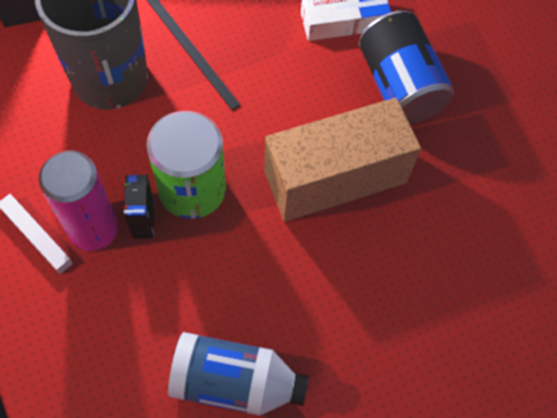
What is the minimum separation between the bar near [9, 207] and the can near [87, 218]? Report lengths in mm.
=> 14
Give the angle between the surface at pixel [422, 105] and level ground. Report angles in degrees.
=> 90
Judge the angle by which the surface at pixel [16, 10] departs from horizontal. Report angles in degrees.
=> 90
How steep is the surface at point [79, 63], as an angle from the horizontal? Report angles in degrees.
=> 88
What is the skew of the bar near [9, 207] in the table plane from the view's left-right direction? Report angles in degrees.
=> 46
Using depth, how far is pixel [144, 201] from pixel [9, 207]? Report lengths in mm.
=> 160
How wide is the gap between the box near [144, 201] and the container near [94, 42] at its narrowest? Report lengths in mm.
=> 118
